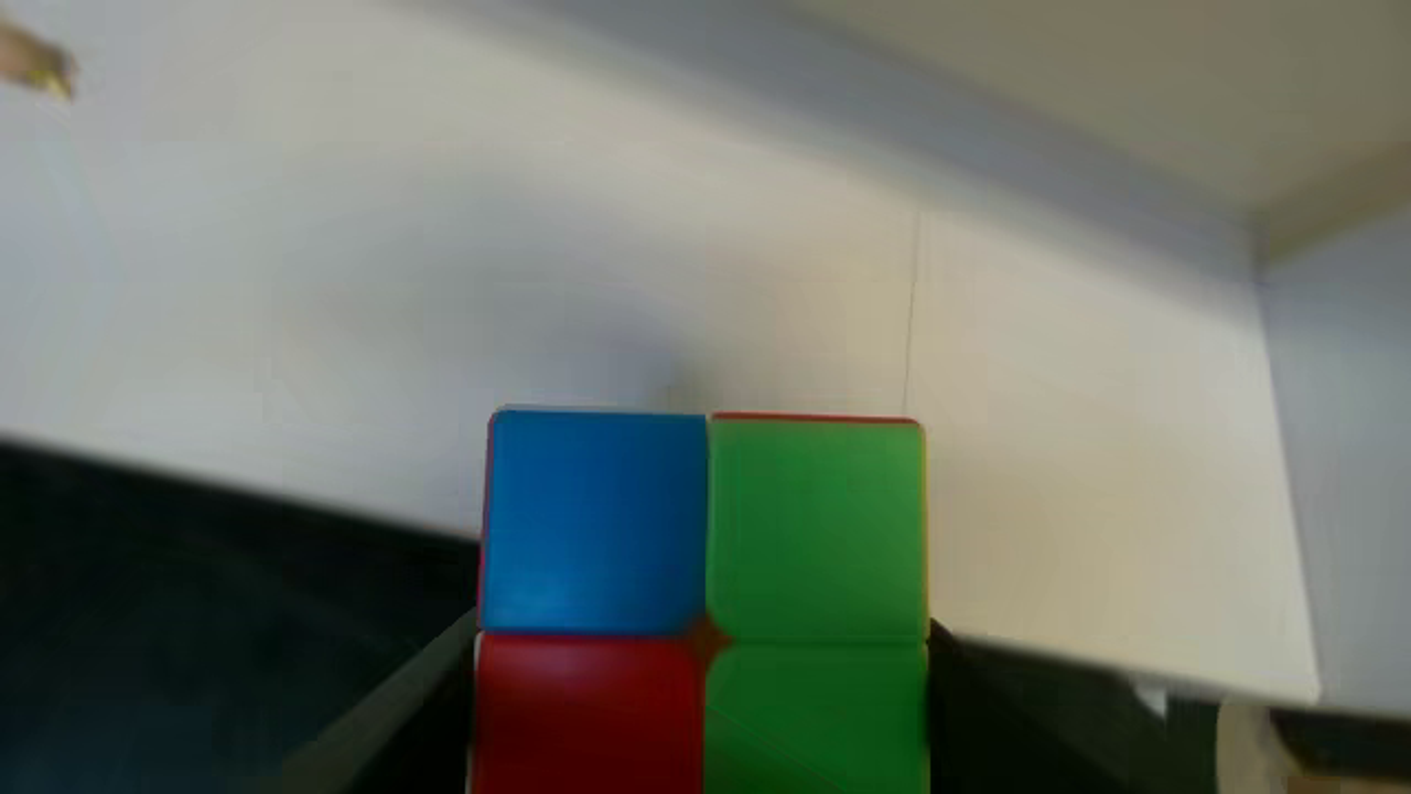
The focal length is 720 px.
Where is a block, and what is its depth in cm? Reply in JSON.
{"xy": [596, 475], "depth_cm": 7.9}
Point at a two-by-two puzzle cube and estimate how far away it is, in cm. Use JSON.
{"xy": [702, 662], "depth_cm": 7.5}
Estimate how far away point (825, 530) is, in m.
0.08
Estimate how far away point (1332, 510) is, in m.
0.26
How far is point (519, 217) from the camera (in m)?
0.20
